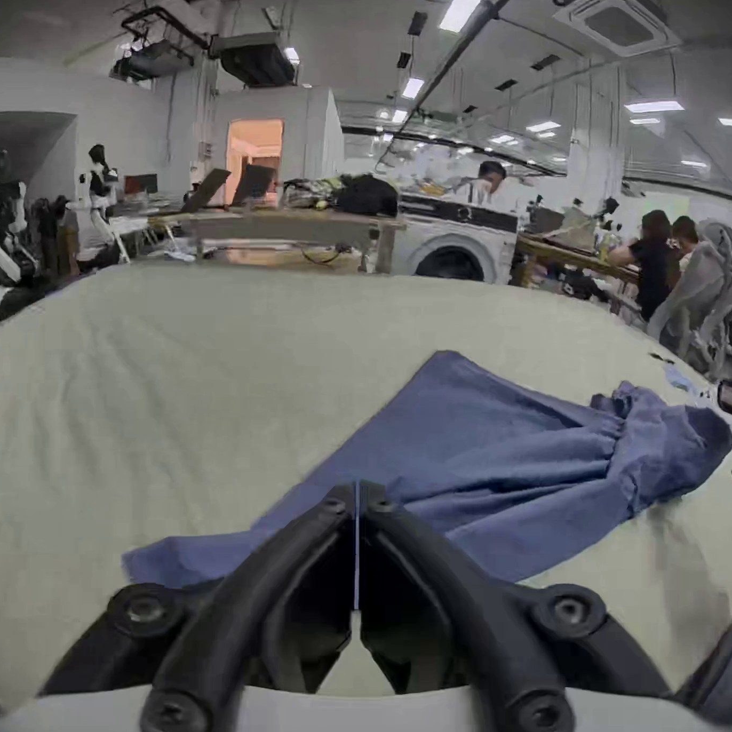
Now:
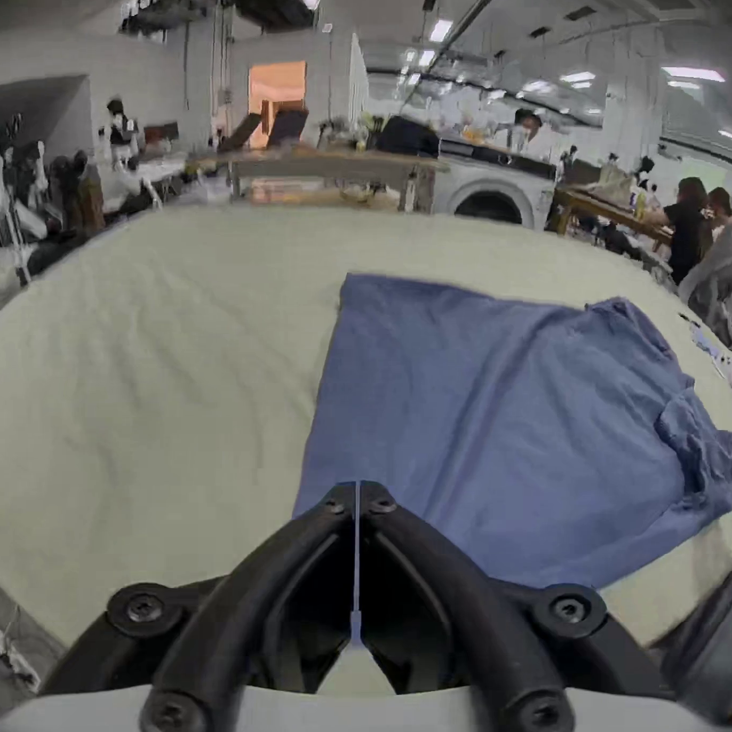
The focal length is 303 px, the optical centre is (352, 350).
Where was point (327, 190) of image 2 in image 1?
[292, 251]
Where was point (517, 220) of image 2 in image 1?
[479, 274]
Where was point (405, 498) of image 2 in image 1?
hidden
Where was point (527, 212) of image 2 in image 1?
[488, 266]
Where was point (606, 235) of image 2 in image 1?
[573, 280]
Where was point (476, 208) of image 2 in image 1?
[437, 265]
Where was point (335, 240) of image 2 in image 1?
[275, 307]
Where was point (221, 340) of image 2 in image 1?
[130, 420]
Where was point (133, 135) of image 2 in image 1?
[113, 183]
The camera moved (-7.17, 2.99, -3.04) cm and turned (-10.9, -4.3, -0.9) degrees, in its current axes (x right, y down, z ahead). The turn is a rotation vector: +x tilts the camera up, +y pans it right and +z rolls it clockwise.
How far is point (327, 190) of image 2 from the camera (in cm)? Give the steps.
Same point in image 1: (292, 251)
Lens distortion: too large to triangulate
Depth ≈ 165.4 cm
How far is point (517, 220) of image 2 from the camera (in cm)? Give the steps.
Same point in image 1: (479, 274)
Lens distortion: too large to triangulate
Depth ≈ 120.7 cm
